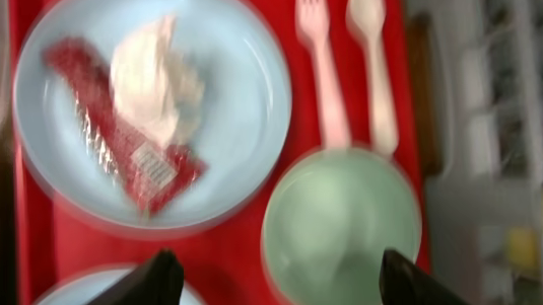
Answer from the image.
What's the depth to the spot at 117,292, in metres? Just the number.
0.068
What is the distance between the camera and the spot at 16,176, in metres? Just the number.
0.224
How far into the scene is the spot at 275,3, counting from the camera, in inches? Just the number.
11.0
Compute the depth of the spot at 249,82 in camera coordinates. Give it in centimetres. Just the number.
26.5
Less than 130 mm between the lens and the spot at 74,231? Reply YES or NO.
NO
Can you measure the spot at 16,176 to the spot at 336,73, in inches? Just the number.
9.8
